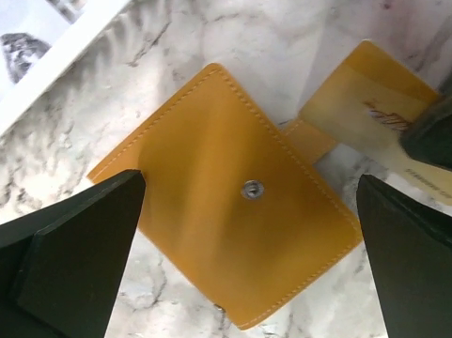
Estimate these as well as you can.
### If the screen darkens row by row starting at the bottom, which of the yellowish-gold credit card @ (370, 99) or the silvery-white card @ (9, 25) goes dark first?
the yellowish-gold credit card

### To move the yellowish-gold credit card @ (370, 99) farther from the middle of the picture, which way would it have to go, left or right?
right

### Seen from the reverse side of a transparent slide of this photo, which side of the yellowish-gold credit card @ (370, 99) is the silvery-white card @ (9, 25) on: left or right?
right

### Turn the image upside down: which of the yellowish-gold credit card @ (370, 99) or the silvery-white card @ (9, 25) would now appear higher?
the yellowish-gold credit card

